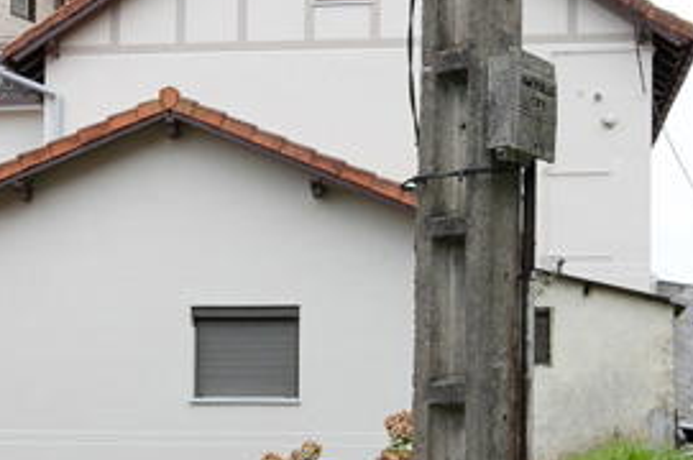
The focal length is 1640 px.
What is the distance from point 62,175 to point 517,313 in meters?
14.1

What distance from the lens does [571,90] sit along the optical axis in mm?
22234

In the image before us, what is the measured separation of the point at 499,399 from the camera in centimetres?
530

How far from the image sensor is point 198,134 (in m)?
18.7

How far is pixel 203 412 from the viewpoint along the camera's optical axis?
60.4ft

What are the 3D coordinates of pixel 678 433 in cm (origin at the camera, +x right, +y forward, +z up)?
(466, 2263, -284)

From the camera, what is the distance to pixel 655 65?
22537 millimetres

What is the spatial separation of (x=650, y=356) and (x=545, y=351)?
7.74 feet

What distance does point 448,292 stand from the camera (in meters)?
5.44

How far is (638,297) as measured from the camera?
2168cm

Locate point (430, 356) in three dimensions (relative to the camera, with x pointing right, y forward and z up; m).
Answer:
(0.28, 5.39, -0.42)

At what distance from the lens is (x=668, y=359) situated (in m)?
22.0

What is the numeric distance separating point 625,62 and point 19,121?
9067mm

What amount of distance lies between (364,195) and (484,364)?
12834 mm

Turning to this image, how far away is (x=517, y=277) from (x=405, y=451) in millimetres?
6275

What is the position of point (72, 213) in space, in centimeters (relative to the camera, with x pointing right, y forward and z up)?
(-311, 1892, 18)

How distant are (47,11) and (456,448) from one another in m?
43.2

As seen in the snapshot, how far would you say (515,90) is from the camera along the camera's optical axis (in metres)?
5.35
